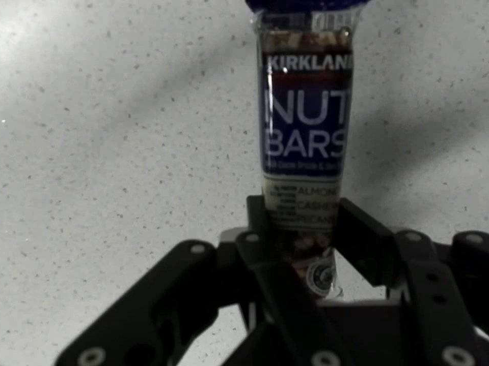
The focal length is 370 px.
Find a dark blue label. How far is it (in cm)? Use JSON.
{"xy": [304, 102], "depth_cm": 12.6}
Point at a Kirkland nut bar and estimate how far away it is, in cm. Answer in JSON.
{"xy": [304, 28], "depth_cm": 11.9}
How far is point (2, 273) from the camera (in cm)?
27.6
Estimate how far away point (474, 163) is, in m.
0.234
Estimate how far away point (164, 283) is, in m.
0.103
